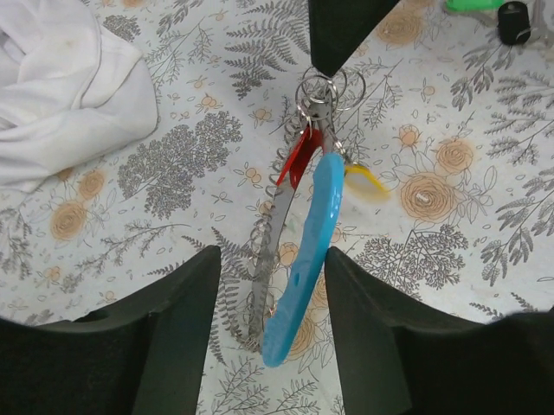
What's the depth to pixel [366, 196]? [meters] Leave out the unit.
0.269

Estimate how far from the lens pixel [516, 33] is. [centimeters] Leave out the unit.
28.2

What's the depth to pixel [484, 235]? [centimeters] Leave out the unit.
24.2

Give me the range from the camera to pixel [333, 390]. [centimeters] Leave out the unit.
23.1

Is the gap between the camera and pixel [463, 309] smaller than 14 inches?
Yes

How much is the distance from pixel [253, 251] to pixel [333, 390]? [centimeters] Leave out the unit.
11.7

